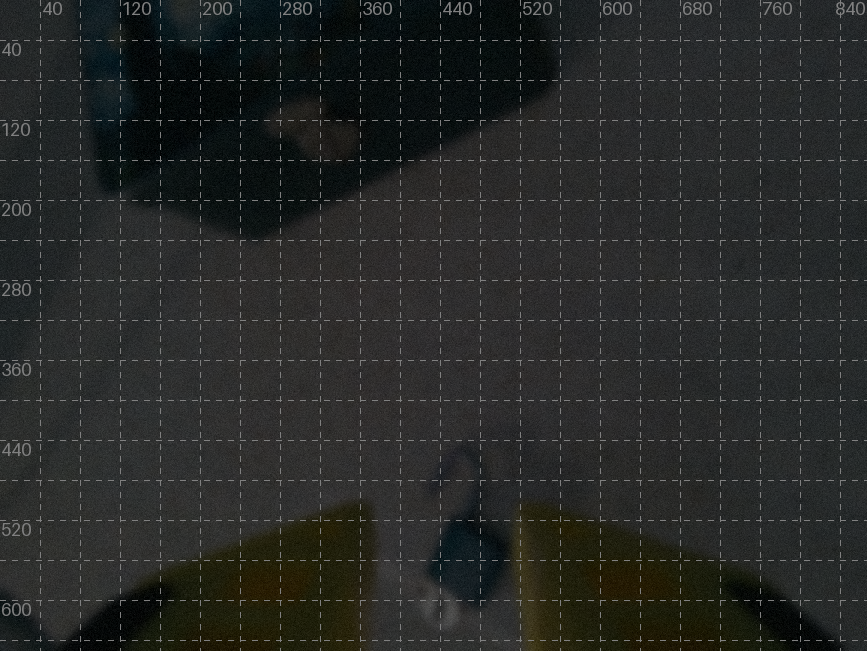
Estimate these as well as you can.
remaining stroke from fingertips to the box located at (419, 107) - 6 in
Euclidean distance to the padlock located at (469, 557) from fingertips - 4 in
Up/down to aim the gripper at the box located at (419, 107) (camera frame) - Up
